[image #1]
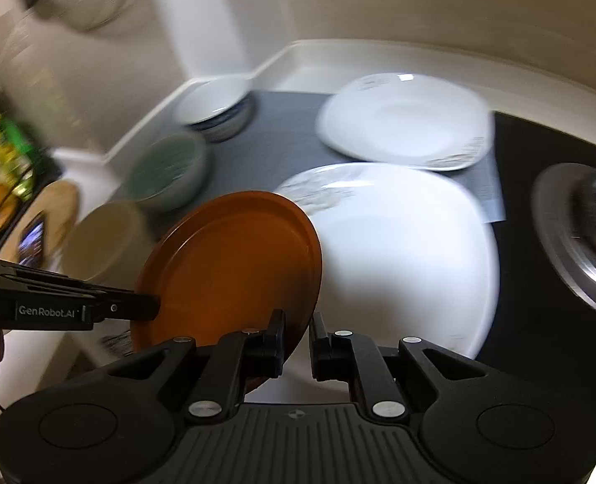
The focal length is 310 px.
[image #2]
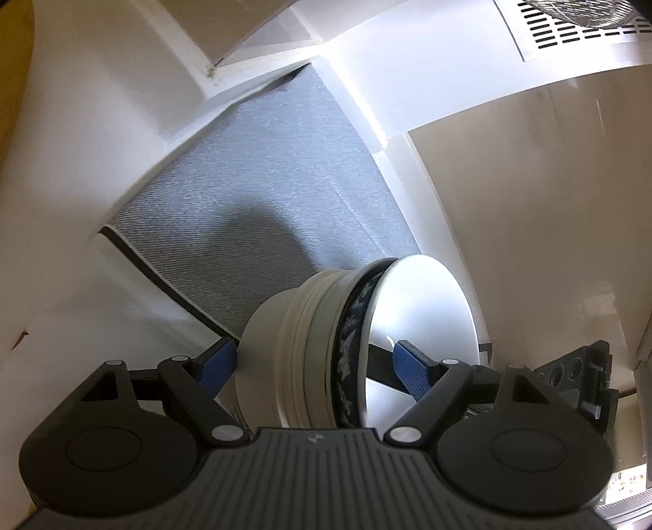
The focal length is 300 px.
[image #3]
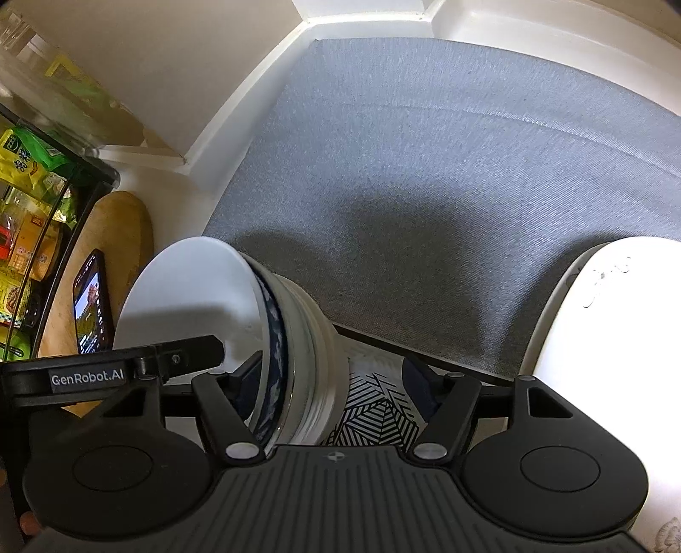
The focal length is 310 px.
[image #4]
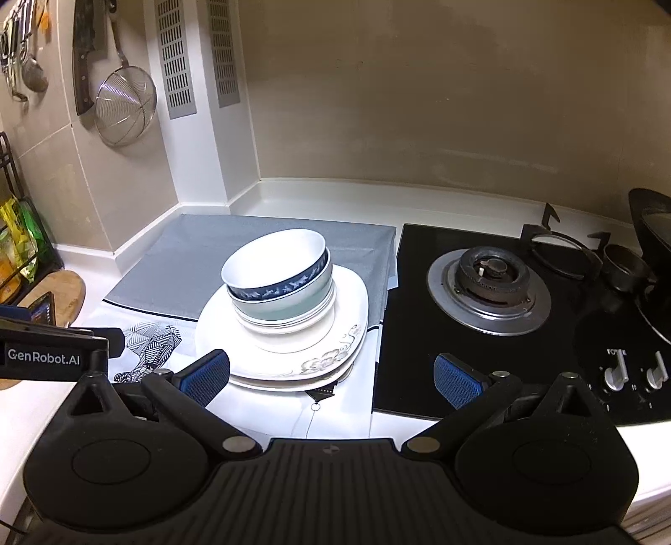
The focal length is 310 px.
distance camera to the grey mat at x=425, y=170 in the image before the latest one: 8.2 inches
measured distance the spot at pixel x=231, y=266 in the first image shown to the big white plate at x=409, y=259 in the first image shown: 6.1 inches
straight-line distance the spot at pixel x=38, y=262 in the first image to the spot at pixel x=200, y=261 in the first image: 14.6 inches
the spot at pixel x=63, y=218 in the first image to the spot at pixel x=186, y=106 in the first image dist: 11.1 inches
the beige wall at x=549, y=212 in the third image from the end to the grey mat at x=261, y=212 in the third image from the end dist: 21.9 inches
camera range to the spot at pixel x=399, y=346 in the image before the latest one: 7.2 inches
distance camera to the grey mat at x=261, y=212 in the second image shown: 8.1 inches
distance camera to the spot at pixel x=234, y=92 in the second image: 6.6 inches
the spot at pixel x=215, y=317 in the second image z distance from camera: 6.5 inches
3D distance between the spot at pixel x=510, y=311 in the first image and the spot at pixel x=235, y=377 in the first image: 9.4 inches
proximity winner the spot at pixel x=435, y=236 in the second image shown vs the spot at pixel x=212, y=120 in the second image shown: the spot at pixel x=212, y=120 in the second image shown
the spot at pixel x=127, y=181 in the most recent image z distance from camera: 20.3 inches
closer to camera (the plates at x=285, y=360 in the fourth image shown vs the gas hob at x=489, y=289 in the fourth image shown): the plates
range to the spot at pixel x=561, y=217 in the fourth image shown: 23.3 inches
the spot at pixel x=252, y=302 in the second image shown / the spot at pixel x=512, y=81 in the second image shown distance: 13.9 inches
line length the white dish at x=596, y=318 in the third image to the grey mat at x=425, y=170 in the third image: 5.9 inches
